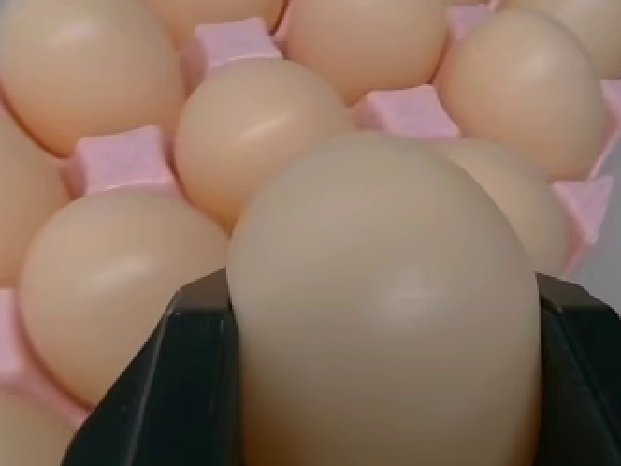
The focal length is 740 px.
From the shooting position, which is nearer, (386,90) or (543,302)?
(543,302)

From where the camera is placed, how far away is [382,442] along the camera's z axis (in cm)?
7.4

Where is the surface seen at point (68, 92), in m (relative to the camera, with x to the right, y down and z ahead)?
(-0.049, -0.029, 0.150)

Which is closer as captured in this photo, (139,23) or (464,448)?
(464,448)

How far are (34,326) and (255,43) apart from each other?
89 mm

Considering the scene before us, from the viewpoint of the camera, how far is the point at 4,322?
0.388 ft

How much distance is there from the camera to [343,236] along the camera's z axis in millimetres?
78

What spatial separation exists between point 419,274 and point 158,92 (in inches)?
3.87

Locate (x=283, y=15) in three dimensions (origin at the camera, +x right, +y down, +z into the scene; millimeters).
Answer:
(-7, -55, 188)

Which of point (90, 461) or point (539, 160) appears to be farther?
point (539, 160)

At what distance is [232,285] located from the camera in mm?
87

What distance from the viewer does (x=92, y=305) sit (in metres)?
0.11

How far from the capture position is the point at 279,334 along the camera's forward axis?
0.256ft

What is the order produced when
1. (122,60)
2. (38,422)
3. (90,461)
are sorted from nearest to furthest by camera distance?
(90,461)
(38,422)
(122,60)

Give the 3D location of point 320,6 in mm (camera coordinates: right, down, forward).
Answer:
(2, -52, 170)

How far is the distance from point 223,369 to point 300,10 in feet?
0.40

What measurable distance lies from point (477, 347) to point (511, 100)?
9.8cm

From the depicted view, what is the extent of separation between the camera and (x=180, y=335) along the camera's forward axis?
7.8 cm

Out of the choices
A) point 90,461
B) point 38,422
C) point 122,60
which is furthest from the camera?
point 122,60

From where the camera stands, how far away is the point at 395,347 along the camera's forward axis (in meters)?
0.07

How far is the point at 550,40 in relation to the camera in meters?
0.17

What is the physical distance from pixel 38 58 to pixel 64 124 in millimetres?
14

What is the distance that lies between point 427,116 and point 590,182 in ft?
0.12
